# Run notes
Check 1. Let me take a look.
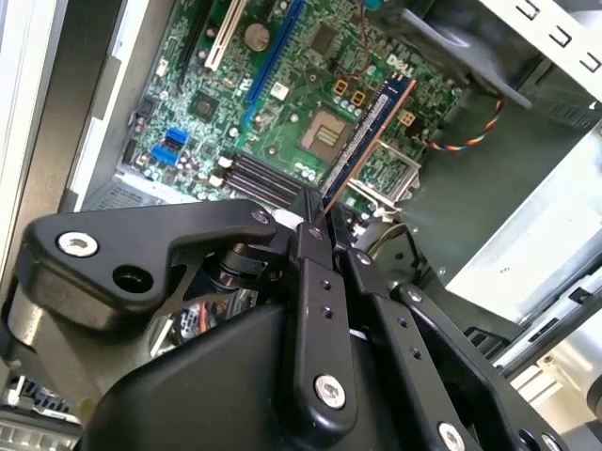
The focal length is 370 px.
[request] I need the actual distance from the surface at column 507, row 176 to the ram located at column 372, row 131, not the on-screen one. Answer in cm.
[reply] 16.3
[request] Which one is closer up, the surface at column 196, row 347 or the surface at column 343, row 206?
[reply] surface at column 196, row 347
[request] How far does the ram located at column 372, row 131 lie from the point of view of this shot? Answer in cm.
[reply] 13.8
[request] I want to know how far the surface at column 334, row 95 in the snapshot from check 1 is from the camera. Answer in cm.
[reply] 33.0
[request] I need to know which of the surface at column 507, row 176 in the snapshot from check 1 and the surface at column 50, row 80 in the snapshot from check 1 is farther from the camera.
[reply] surface at column 507, row 176 in the snapshot from check 1
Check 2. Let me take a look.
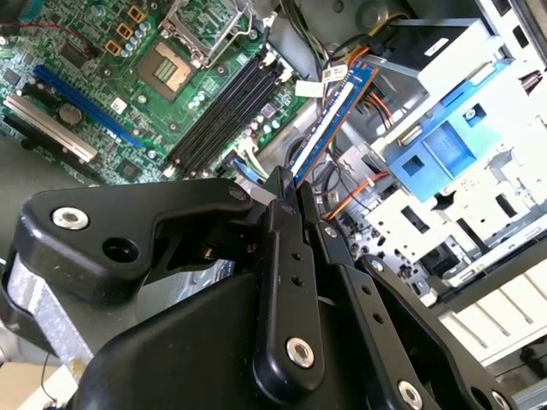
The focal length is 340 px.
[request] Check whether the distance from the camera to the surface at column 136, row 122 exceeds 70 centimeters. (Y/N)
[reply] N
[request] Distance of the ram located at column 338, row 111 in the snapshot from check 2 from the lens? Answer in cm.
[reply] 14.6
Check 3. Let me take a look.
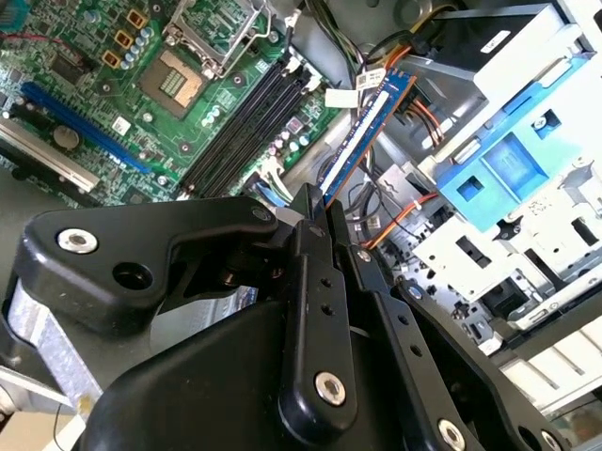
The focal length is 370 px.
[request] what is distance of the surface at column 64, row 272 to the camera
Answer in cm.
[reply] 6.3
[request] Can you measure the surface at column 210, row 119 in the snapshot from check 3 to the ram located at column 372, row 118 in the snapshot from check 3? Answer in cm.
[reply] 19.6
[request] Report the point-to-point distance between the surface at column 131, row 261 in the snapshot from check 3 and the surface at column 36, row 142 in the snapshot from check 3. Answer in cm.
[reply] 31.2
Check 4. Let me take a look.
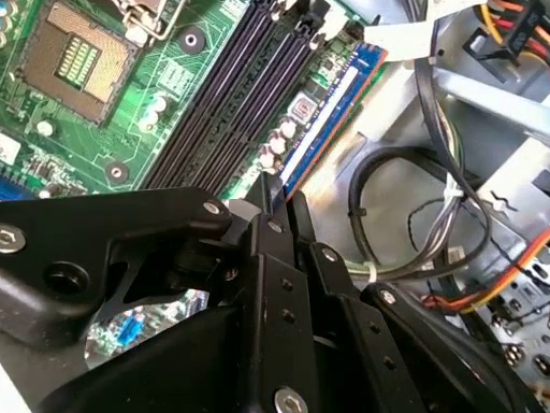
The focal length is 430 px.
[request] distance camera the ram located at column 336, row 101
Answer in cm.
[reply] 14.7
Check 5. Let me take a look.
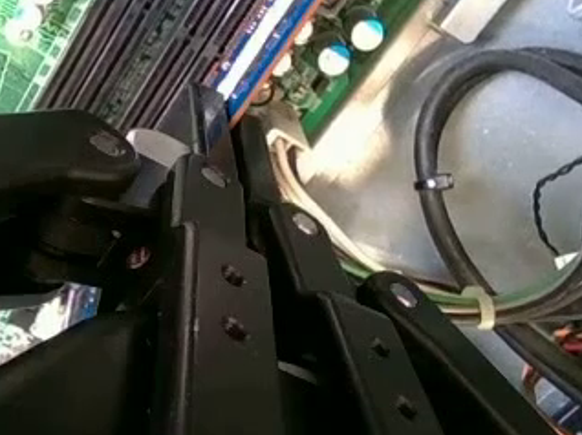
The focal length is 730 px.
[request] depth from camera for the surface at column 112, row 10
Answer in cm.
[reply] 16.4
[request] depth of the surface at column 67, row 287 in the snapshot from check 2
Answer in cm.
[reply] 6.6
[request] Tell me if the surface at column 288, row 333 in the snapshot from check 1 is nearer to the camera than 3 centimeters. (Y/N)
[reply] N
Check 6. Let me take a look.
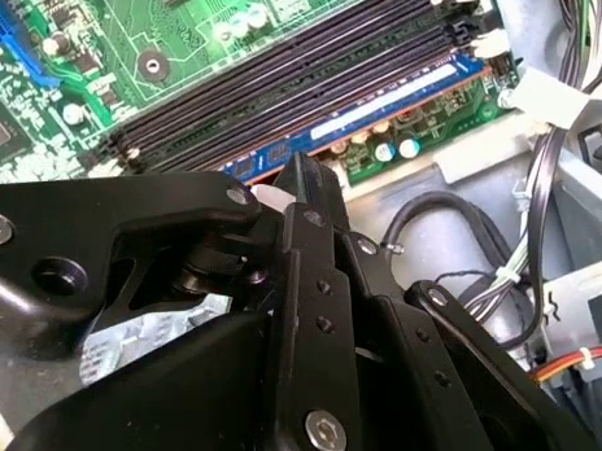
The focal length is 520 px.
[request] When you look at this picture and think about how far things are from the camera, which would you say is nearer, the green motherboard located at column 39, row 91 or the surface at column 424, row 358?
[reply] surface at column 424, row 358
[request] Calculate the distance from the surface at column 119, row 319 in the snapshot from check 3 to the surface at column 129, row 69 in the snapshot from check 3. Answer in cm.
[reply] 28.7
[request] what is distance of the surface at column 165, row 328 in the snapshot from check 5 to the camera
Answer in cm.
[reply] 8.3
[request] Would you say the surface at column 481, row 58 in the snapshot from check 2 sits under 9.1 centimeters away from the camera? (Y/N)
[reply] N
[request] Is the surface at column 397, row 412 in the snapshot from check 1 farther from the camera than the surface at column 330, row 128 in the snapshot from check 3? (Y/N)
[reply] N
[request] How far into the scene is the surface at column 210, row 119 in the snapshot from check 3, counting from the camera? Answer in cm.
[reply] 30.8
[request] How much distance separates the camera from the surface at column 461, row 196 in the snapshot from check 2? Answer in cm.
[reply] 23.1
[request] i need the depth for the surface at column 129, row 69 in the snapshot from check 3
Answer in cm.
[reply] 29.3
